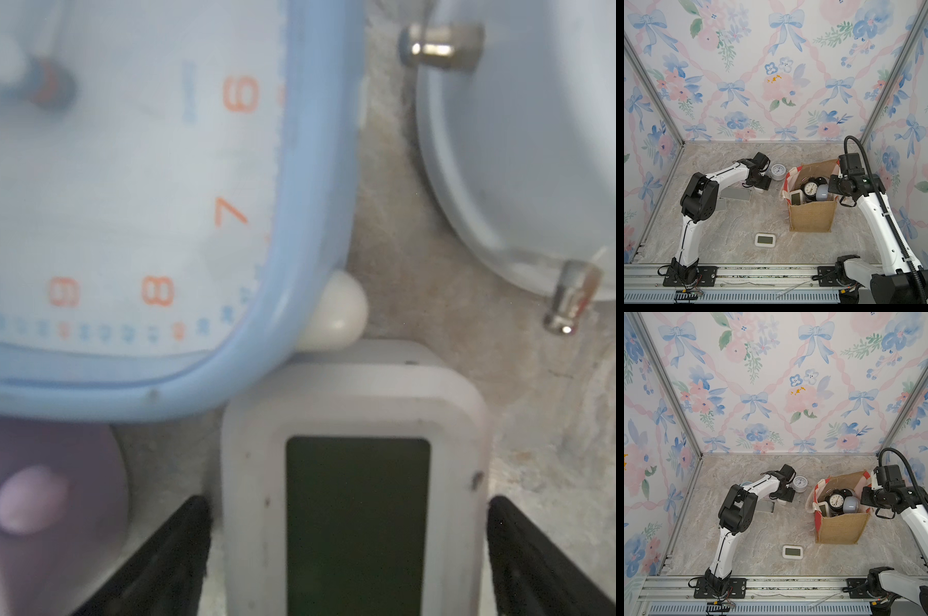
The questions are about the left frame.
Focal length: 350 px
Q: How big is the gap between the gripper tips and the alarm clock at column 354, row 480, in meters? Number only.
A: 0.033
Q: Gripper needs to face the blue clock at column 81, row 186. What's the shift across and up/down, in meters?
A: left by 0.042; up by 0.080
